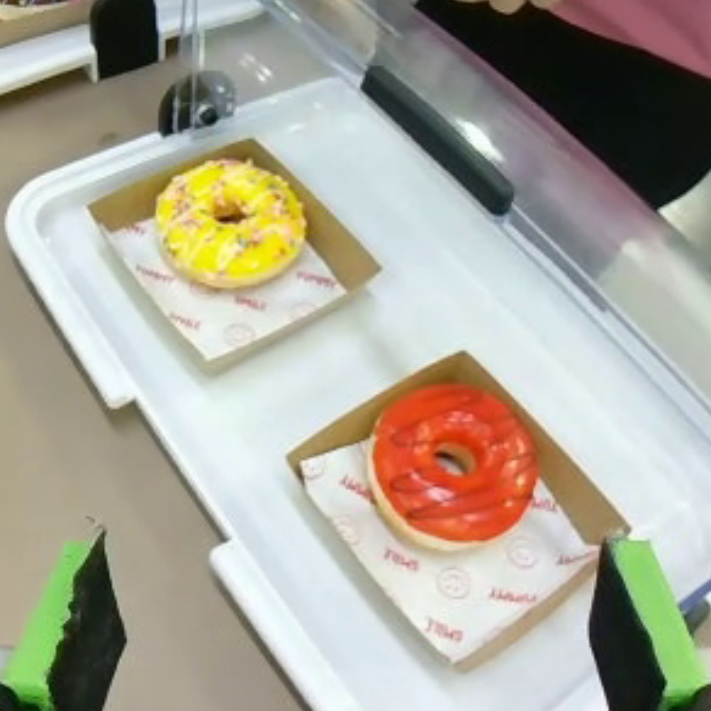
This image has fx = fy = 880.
Operator: In the real world, how wide is the yellow donut seen at (230, 217)? No need to be exact.
Robot: 9 cm.
Operator: In the real world, how wide is the red glazed donut seen at (451, 461)? No need to be exact.
Robot: 9 cm.
Operator: Looking at this photo, what's the depth of the yellow donut seen at (230, 217)? No need to be exact.
Robot: 55 cm.
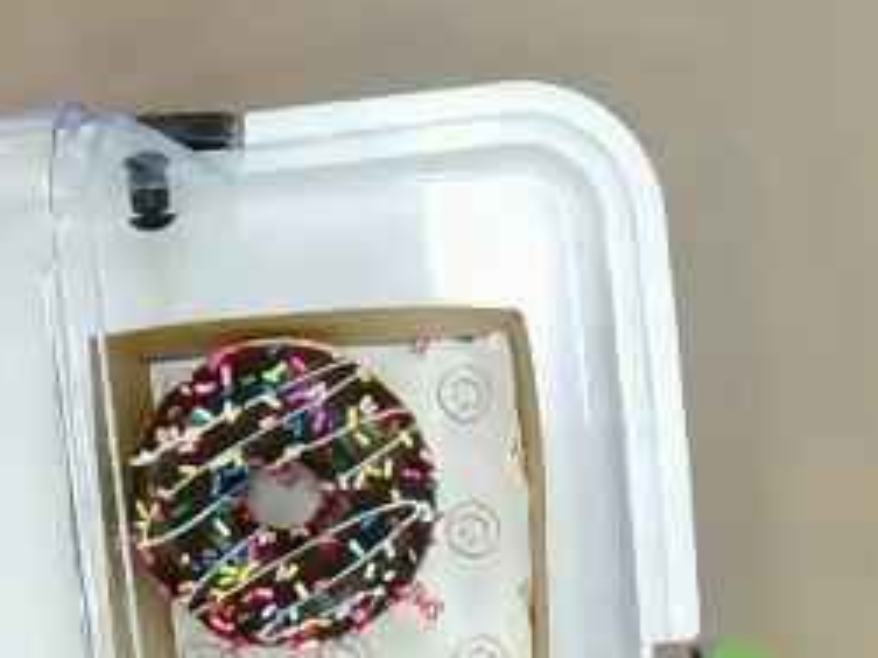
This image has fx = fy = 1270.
Operator: In the real world, how wide is the chocolate donut seen at (278, 404)? No need to be exact.
Robot: 9 cm.
Operator: Looking at this photo, what's the depth of the chocolate donut seen at (278, 404)? No need to be exact.
Robot: 37 cm.
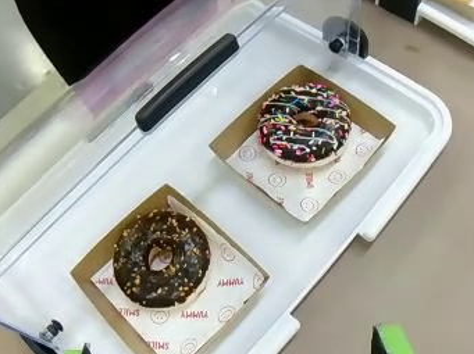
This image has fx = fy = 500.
Operator: Looking at this photo, what's the depth of the chocolate donut seen at (168, 236)? No need to be exact.
Robot: 46 cm.
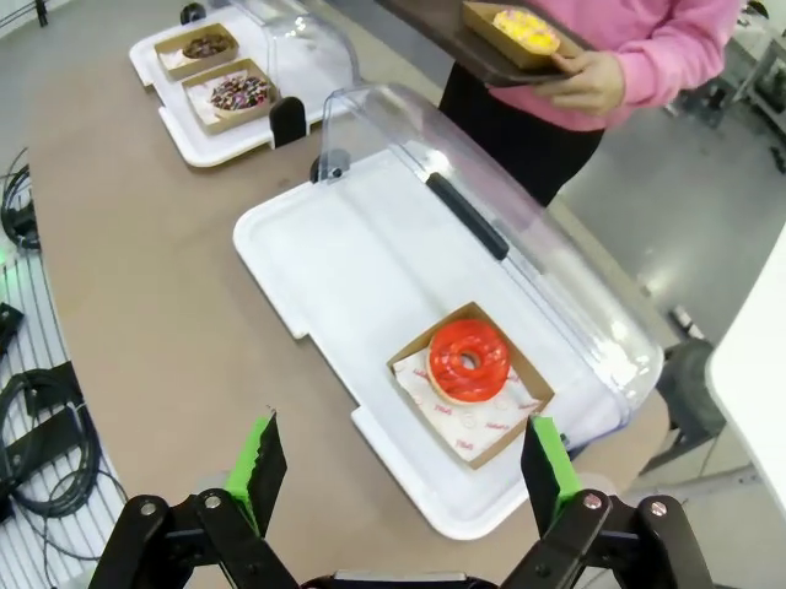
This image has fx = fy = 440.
Operator: Looking at this photo, what's the depth of the red glazed donut seen at (464, 342)? No need to be exact.
Robot: 47 cm.
